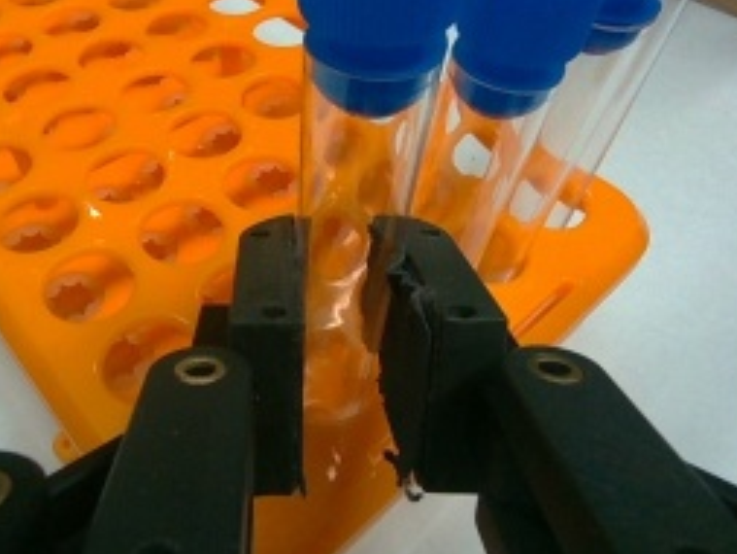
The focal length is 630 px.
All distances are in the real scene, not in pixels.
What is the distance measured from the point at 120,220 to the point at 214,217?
0.066 feet

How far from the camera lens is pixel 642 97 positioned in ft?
0.854

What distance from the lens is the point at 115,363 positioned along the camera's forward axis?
11.3 centimetres

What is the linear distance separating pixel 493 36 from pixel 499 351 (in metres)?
0.036

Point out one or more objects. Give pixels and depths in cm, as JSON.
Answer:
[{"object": "rack", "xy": [24, 121], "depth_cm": 14.7}]

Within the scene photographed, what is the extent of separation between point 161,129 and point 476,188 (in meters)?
0.094

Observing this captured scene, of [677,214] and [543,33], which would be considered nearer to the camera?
[543,33]

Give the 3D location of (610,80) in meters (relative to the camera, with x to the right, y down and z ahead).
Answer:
(0.035, -0.029, 0.098)

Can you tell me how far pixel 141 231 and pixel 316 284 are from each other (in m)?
0.062

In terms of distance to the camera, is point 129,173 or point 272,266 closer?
point 272,266

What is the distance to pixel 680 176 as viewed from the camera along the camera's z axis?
0.234 m

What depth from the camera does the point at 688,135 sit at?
24.8cm

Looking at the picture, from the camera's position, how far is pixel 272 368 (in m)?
0.077

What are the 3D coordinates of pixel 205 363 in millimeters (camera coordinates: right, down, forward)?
(-19, 10, 72)

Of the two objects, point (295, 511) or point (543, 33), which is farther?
point (295, 511)

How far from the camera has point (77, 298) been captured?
12.1 centimetres

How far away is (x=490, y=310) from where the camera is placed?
0.078m

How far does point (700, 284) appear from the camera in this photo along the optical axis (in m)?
0.204
